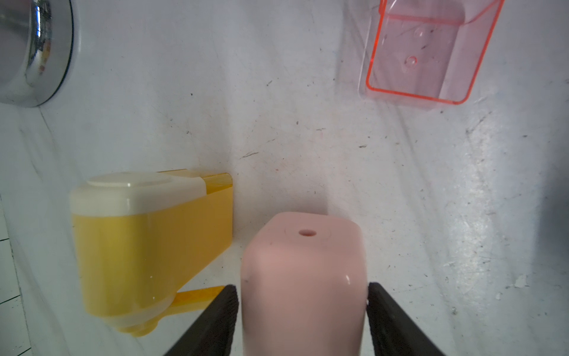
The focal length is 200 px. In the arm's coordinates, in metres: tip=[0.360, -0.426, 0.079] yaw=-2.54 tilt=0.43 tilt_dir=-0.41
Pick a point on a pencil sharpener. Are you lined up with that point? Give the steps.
Pencil sharpener: at (303, 277)
Spot straight below the gripper: (290, 290)
Gap right in the image: about 0.010 m
Gap up in the image: about 0.020 m
Image right, in the arm's axes = (cos(yaw), sin(yaw)) = (cos(-2.54), sin(-2.54)) = (-0.824, -0.566)
Image up, in the arm's axes = (-sin(yaw), cos(yaw)) = (0.566, -0.824)
Move = gap right * image right + gap up * image up = 0.010 * (-0.824, -0.566) + 0.020 * (0.566, -0.824) = (0.003, -0.022) m
Target = tip + move = (0.360, -0.426) + (0.003, -0.022) = (0.363, -0.448) m
Distance to move = sqrt(0.003^2 + (-0.022)^2) = 0.022 m
Lined up (within 0.02 m)? 0.022 >= 0.02, so no
